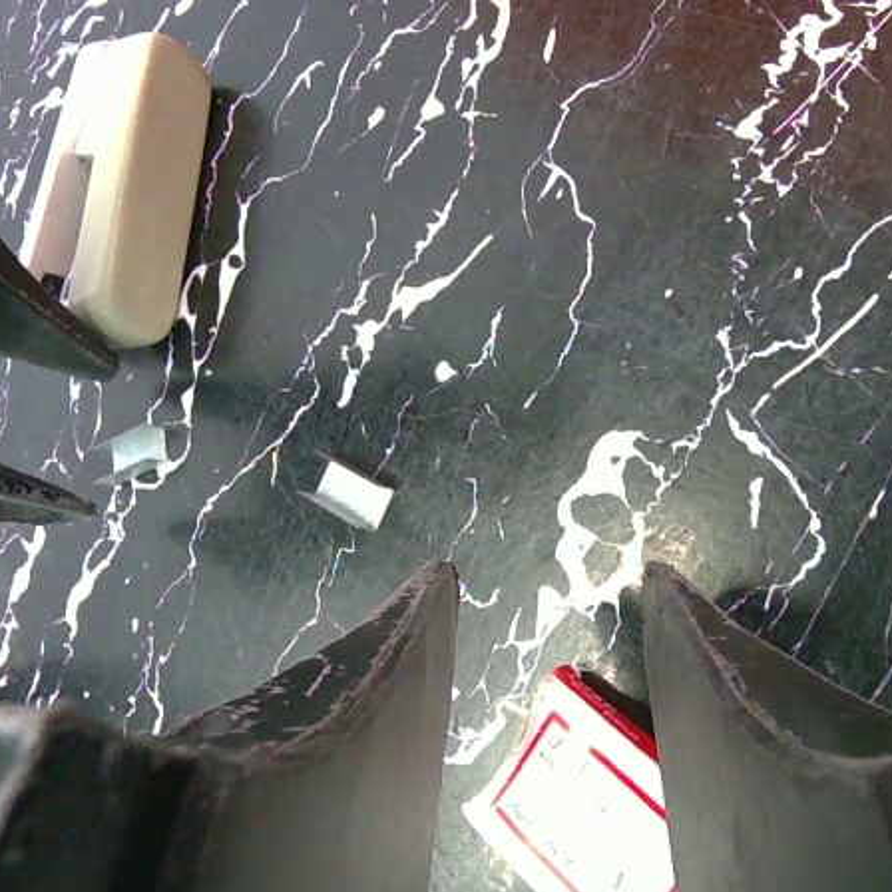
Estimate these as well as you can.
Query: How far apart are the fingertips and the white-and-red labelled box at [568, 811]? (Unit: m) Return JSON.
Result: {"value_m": 0.05}
